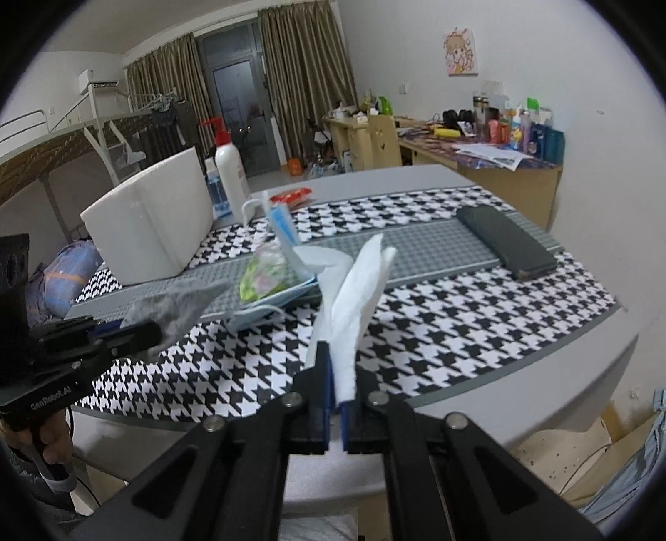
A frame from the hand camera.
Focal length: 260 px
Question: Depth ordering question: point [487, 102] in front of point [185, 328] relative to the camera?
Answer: no

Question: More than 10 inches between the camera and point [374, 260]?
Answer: no

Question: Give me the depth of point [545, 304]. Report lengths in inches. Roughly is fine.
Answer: 8 inches

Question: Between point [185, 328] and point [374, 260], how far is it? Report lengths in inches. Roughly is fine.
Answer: 5 inches

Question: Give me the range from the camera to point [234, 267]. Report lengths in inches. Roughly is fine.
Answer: 13 inches

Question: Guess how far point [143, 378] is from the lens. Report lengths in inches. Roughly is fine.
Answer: 8 inches

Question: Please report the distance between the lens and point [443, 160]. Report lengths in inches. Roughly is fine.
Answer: 26 inches

